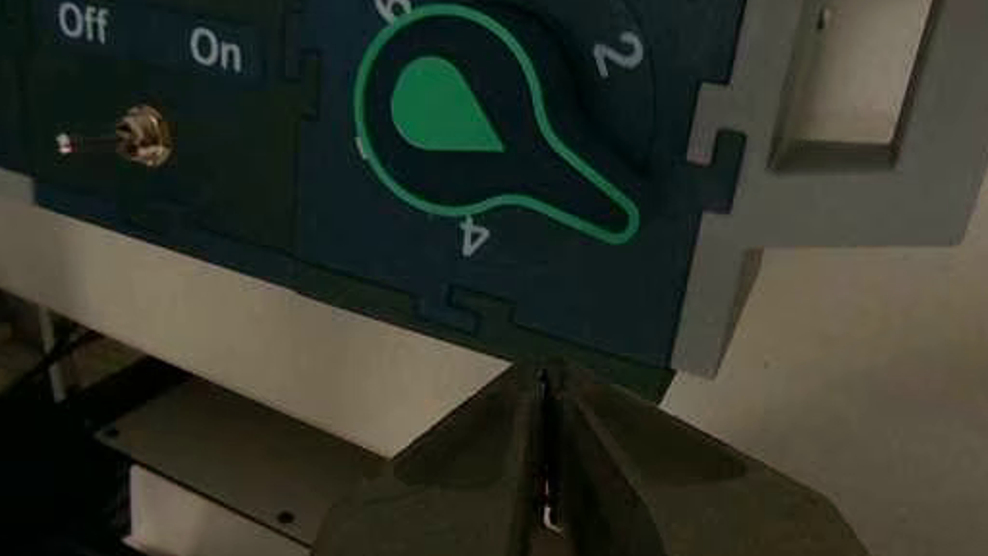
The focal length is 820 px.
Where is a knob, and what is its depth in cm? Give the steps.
Location: (477, 139)
Opposite edges: (355, 90), (596, 131)
Apparent span = √((596 - 355)² + (131 - 90)²) = 244 px
True span ≈ 5.0 cm
Distance = focal length · true span / apparent span = 820 · 5.0 / 244 = 16.8 cm
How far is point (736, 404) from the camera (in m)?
0.27
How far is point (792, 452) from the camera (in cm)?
26.9
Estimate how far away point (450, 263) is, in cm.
19.5
